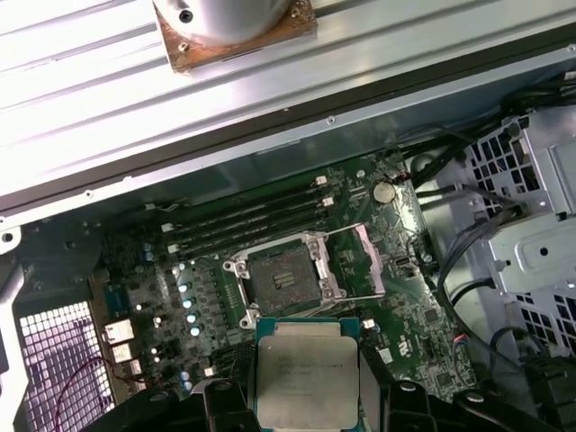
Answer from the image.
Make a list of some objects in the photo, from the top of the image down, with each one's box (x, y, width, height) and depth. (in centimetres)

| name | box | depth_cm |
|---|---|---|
| black cable | [500, 76, 76, 40] | 25.3 |
| black cable | [412, 113, 89, 76] | 32.8 |
| black cable | [388, 114, 112, 45] | 35.4 |
| green motherboard | [103, 154, 371, 246] | 33.7 |
| black cable | [463, 184, 52, 23] | 31.2 |
| black cable | [416, 185, 40, 13] | 35.4 |
| black cable | [452, 278, 43, 28] | 33.7 |
| black cable | [489, 327, 61, 47] | 31.4 |

